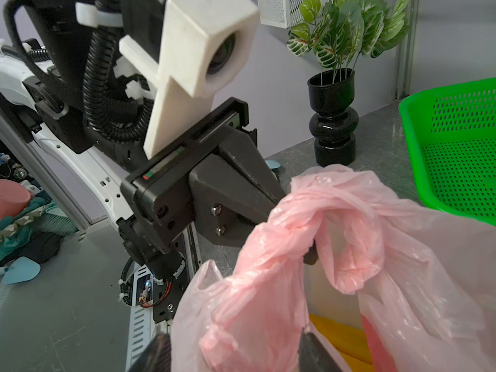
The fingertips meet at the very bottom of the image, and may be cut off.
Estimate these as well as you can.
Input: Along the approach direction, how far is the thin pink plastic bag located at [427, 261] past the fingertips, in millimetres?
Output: About 31 mm
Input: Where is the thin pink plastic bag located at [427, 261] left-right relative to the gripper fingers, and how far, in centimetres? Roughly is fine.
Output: Right by 9 cm
